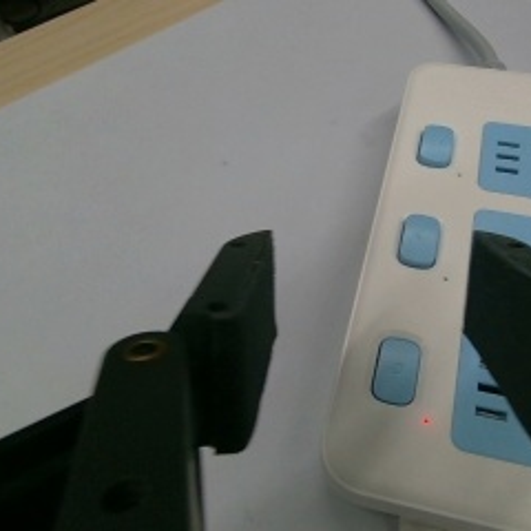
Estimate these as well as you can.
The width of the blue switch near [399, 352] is 1.1 cm.
